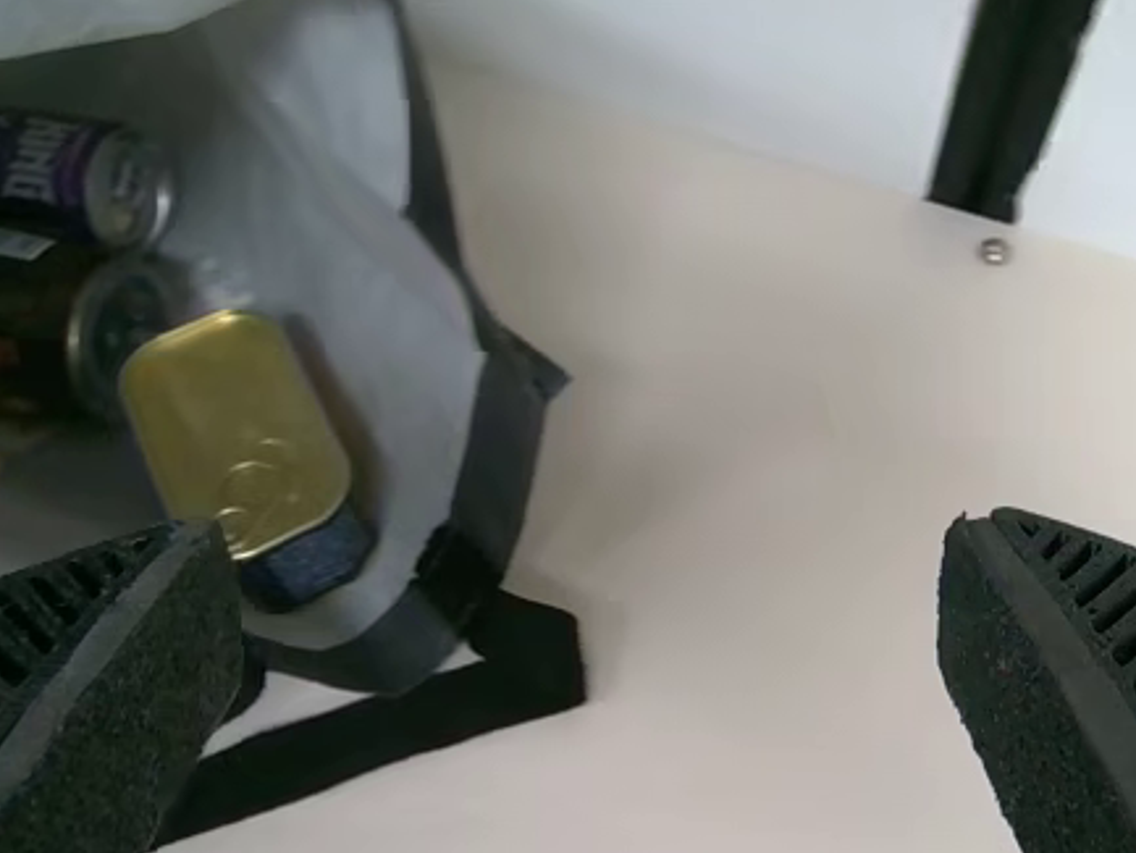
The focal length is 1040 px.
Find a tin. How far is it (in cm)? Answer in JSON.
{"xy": [237, 423], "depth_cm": 34.3}
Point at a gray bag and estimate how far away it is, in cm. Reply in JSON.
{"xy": [499, 460], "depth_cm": 32.6}
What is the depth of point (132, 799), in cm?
9.0
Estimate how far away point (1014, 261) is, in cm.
43.4
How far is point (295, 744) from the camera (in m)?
0.332
